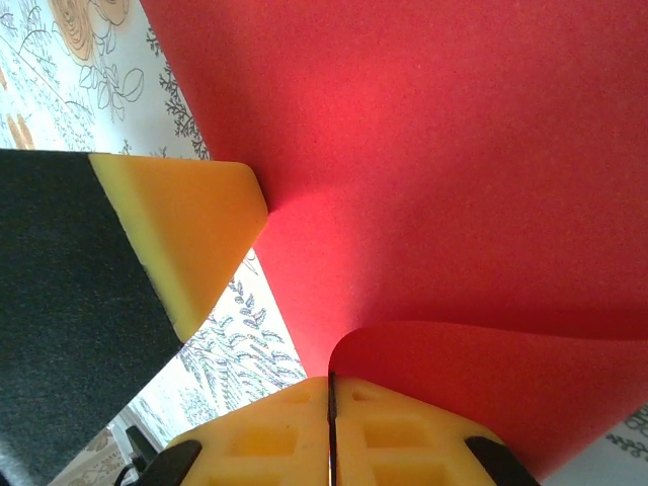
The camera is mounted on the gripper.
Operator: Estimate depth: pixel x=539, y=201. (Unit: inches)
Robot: 2.1 inches
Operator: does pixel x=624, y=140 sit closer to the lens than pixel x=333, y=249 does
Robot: yes
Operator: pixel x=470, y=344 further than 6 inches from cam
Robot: no
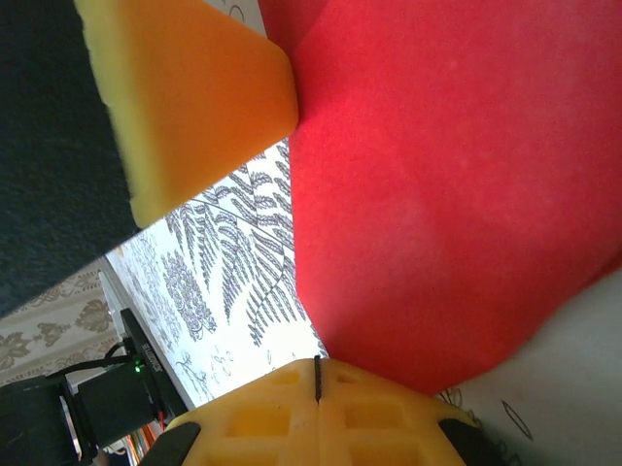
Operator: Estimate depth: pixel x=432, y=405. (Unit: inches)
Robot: 2.6 inches
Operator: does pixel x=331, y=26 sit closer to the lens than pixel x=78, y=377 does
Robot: yes
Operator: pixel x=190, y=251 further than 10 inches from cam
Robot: no
